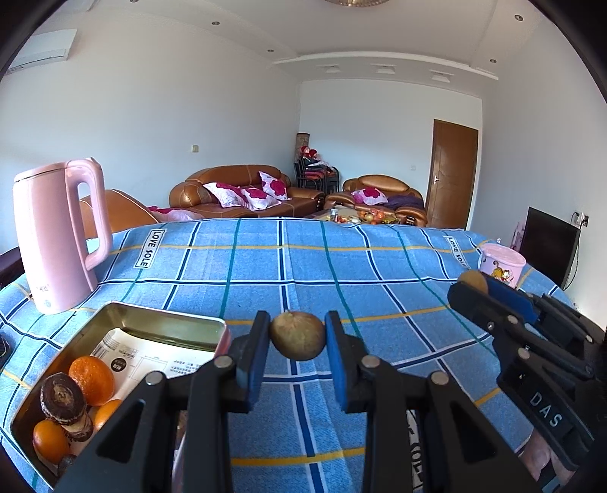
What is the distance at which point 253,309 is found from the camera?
0.273m

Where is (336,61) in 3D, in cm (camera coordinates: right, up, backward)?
(65.1, 323.7, -272.2)

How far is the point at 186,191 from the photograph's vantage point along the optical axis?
2.116 meters

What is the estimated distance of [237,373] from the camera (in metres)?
0.074

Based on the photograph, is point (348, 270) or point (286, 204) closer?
point (348, 270)

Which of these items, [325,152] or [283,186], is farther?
[325,152]

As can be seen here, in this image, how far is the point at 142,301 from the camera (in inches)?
10.23

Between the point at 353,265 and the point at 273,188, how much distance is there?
278.1 centimetres

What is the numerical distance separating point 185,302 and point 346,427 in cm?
23.6

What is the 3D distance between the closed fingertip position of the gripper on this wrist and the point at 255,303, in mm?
164

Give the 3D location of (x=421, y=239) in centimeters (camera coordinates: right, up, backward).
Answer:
(25.8, 4.1, -43.1)

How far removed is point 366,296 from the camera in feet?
1.023

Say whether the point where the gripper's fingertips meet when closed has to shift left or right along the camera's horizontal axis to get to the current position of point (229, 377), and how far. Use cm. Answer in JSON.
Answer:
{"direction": "left", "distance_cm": 2.4}

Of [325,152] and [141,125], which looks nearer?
[141,125]

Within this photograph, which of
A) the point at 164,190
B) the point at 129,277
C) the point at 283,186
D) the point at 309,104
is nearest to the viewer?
the point at 129,277

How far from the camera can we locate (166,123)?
1.871 meters

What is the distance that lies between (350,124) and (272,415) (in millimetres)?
4517

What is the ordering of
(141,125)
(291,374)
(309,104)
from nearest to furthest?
(291,374)
(141,125)
(309,104)

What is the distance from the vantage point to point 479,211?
119.08 inches

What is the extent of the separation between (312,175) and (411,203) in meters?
1.703

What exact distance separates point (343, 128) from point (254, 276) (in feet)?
14.211

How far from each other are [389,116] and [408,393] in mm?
4492

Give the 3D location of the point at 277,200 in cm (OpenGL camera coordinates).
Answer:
(-24.4, 73.4, -279.5)

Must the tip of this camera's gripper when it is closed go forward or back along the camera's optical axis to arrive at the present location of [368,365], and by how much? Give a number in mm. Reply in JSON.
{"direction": "back", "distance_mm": 56}

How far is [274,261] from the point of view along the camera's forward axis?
35.8cm

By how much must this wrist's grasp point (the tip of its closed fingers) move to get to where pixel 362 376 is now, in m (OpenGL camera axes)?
(0.024, -0.007, 0.057)

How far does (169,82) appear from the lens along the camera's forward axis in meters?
1.665
